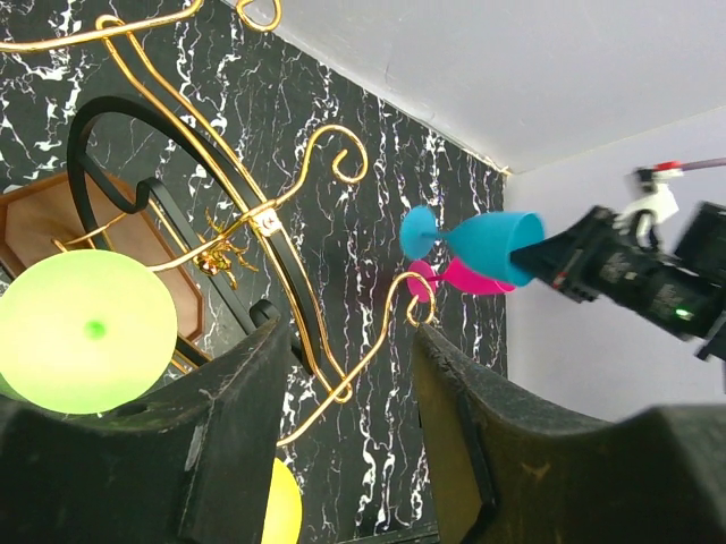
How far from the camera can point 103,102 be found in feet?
0.913

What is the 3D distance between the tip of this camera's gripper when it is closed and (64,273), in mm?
139

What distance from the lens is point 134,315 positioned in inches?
8.38

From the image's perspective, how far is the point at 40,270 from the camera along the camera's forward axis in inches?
7.58

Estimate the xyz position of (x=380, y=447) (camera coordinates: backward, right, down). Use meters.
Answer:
(-0.658, 0.038, 0.256)

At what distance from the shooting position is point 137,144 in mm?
494

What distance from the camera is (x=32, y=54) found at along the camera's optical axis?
1.441 feet

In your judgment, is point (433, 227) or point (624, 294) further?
point (433, 227)

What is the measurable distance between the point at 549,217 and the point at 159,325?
0.933 meters

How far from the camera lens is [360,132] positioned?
0.734 m

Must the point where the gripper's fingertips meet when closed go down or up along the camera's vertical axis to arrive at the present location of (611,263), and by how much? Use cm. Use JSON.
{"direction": "up", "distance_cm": 3.0}

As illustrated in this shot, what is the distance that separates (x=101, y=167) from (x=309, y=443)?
0.410m

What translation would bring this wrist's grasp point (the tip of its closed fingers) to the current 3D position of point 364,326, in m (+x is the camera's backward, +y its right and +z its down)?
(-0.525, 0.017, 0.060)

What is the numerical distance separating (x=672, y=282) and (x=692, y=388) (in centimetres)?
42.7

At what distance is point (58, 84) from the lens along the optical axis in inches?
17.75

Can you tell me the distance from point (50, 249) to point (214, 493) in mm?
422

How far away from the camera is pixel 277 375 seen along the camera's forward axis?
0.431 ft

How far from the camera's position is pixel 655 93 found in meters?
0.771

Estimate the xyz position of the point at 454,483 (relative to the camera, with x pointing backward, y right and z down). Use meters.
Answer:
(-0.087, 0.019, 0.041)

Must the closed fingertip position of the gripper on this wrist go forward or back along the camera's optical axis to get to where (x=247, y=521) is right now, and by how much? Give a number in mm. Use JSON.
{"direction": "back", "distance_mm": 52}

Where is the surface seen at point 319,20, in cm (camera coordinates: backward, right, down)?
(-65.1, -5.3, -37.6)

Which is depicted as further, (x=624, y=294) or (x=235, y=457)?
(x=624, y=294)

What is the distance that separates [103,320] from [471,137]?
86.8 cm

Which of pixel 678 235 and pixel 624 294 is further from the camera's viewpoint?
pixel 678 235

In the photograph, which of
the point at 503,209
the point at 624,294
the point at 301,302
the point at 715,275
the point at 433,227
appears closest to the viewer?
the point at 301,302

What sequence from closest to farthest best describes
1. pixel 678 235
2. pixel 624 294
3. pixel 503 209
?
pixel 624 294, pixel 678 235, pixel 503 209

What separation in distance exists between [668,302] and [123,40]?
2.070 feet
